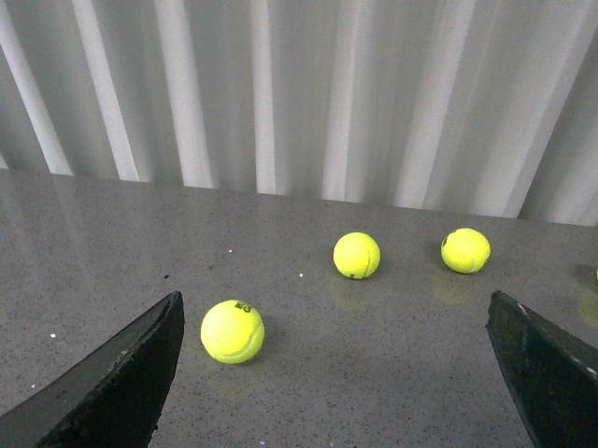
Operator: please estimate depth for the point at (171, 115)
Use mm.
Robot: 706 mm
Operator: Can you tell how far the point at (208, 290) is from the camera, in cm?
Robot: 50.1 cm
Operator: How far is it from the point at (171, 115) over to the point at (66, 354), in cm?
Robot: 46.6 cm
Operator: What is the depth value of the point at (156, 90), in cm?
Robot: 69.2 cm
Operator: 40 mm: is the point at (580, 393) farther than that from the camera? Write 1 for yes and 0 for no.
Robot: 1
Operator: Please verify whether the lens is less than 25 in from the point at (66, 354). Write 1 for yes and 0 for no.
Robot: 1
